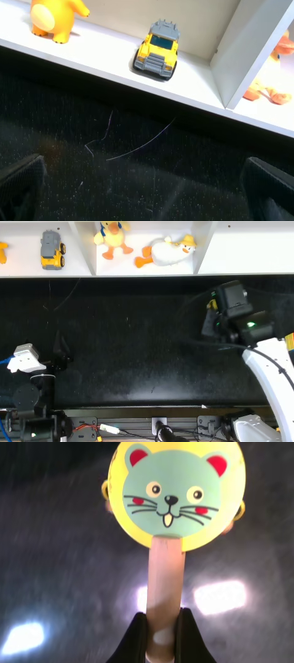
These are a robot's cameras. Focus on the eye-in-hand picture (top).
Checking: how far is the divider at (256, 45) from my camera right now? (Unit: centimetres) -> The estimated depth of the divider at (256, 45) from the camera is 26.4 cm.
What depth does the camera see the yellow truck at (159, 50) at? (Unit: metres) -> The distance from the camera to the yellow truck at (159, 50) is 0.293 m.
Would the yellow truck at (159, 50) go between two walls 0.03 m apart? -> no
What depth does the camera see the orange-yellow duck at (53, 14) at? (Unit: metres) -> Relative to the camera, the orange-yellow duck at (53, 14) sits at a depth of 0.305 m.
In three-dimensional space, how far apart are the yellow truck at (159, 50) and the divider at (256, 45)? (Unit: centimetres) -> As the crow flies, the yellow truck at (159, 50) to the divider at (256, 45) is 12.6 cm.
